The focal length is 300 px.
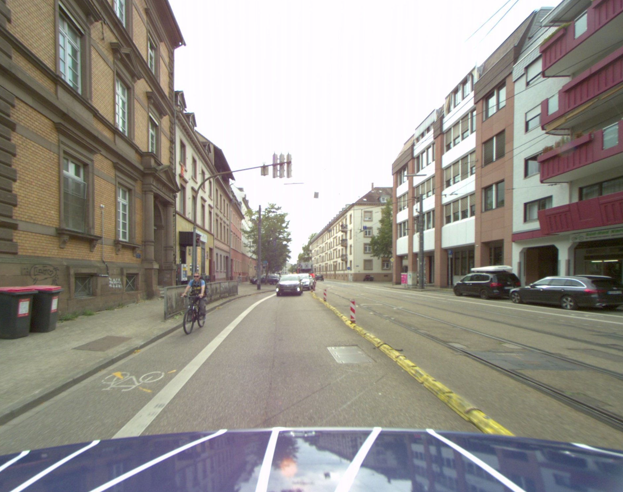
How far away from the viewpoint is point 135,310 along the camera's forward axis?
10387mm

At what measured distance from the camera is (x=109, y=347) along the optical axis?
5.98 metres

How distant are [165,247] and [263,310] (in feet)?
22.4

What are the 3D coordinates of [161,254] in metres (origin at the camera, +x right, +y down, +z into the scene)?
(-8.21, 0.48, 15.46)

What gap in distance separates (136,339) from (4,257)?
11.2 feet

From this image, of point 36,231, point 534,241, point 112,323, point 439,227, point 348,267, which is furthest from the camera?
point 348,267

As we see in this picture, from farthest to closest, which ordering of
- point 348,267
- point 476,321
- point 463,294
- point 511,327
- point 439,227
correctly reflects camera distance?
point 348,267 → point 439,227 → point 463,294 → point 476,321 → point 511,327

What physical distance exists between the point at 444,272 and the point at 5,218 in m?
30.6

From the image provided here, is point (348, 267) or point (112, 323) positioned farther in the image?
point (348, 267)

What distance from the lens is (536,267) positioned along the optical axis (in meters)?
24.4

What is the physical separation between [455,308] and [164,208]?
607 inches

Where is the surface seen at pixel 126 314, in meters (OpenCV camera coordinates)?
(-6.60, 2.41, 9.74)

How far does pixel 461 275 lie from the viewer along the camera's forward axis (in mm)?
33550

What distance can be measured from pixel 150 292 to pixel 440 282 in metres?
25.7

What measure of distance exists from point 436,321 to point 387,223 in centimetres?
4591

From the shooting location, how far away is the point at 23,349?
17.1 feet

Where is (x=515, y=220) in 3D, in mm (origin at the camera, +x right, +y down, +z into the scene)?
(12824, -1452, 21173)

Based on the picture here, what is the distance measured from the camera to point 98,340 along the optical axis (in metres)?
6.41

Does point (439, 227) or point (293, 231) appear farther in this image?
point (293, 231)

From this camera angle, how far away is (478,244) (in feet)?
80.8

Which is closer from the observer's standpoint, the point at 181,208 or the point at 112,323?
the point at 112,323

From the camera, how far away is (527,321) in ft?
35.7

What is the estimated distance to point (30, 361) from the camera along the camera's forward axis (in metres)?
4.68
